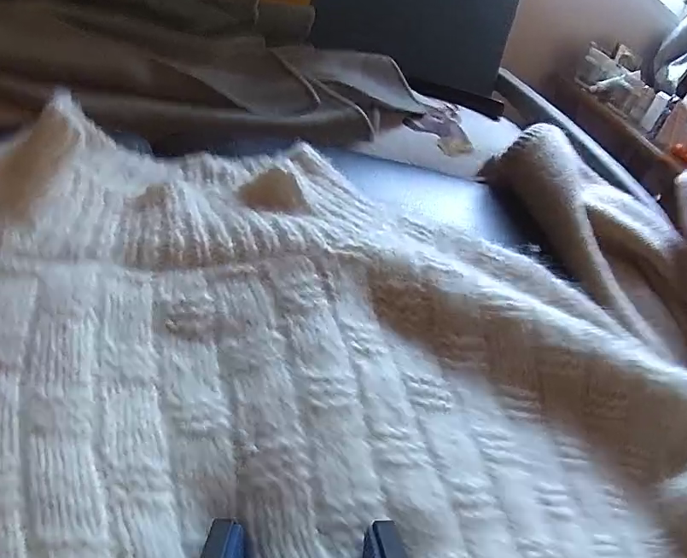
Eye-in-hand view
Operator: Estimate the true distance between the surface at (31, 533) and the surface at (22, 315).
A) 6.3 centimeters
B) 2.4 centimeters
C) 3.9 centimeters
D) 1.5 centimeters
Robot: A
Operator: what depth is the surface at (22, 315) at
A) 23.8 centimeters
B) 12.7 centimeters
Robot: B
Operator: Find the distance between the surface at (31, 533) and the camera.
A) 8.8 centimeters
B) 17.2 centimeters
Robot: A
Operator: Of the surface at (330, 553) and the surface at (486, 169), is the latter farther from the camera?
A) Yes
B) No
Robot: A
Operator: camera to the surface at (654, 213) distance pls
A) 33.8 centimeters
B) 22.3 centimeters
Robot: A
